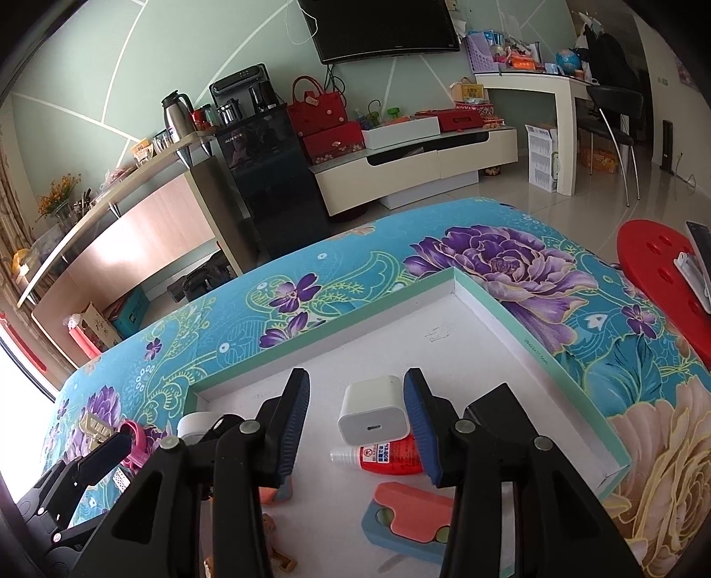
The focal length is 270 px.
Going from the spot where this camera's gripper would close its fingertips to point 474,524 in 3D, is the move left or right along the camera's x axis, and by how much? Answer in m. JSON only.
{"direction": "right", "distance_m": 0.024}

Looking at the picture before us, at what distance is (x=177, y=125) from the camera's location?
762 mm

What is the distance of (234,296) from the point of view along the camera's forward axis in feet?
1.156

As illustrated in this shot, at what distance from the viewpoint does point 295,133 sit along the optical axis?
3.077 feet

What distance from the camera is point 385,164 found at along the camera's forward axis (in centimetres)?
116.4

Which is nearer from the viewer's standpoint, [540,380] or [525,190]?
[540,380]

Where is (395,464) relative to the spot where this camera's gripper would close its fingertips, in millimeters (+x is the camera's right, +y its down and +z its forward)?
(23, 58, 13)

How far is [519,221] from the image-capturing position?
1.036ft

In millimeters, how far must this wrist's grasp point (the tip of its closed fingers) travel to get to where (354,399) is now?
39

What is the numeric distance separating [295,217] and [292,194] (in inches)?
4.37

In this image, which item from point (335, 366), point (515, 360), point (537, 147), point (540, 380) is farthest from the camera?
point (537, 147)

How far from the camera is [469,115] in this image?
1.201 meters

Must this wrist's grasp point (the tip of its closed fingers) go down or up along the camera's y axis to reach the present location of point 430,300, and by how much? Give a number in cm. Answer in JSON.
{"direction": "up", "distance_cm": 4.2}

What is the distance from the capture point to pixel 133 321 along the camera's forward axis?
1235 millimetres

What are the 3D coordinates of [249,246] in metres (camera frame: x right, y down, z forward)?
(-0.523, -0.300, 1.274)

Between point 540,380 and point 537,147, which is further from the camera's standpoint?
point 537,147

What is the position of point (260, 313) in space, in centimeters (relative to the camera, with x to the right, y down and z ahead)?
(-11.3, 0.9, 31.5)

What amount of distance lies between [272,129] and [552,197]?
1.475 meters

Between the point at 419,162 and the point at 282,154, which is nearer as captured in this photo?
the point at 282,154

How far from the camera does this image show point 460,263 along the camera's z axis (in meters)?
0.280

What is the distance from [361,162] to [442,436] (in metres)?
1.265

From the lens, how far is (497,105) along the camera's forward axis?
1.315 m

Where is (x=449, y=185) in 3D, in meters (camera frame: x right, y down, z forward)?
(0.540, -0.683, 1.374)

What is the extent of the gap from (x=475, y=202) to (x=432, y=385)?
323 mm

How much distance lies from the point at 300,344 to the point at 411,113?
5.521 feet

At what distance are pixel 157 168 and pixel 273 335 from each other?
1.074m

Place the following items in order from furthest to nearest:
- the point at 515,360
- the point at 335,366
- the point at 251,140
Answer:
the point at 251,140, the point at 335,366, the point at 515,360
